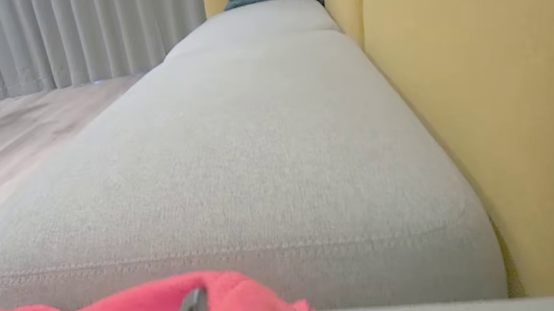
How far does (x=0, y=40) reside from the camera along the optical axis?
3535 mm

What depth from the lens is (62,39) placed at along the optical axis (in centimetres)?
353.3

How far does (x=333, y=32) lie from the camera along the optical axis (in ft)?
4.468

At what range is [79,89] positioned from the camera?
340.1 centimetres

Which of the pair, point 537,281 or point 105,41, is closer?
point 537,281

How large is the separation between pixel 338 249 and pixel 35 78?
12.463 ft

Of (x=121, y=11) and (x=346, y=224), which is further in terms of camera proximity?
(x=121, y=11)

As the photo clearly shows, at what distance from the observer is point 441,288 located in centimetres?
39.7

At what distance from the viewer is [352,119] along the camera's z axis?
60.8cm

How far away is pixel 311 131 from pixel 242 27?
3.688 feet

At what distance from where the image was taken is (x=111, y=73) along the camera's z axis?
3.615 meters

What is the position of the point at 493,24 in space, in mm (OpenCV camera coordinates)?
(193, -114, 489)

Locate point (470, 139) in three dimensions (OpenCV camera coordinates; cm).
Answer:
(20.2, -1.3, 54.4)

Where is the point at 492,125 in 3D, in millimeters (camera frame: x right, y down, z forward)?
(201, -25, 491)

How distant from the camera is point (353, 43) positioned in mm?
1207

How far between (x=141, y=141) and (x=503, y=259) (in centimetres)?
42.9

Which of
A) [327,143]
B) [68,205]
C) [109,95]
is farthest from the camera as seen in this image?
[109,95]

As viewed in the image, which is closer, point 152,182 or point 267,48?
point 152,182

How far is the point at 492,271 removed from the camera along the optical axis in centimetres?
41.6

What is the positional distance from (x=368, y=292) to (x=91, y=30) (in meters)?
3.563

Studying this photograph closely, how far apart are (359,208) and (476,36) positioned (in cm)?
22.8

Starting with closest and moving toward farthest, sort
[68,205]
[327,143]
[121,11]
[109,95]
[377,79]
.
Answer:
[68,205]
[327,143]
[377,79]
[109,95]
[121,11]

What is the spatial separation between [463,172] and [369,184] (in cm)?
16.0
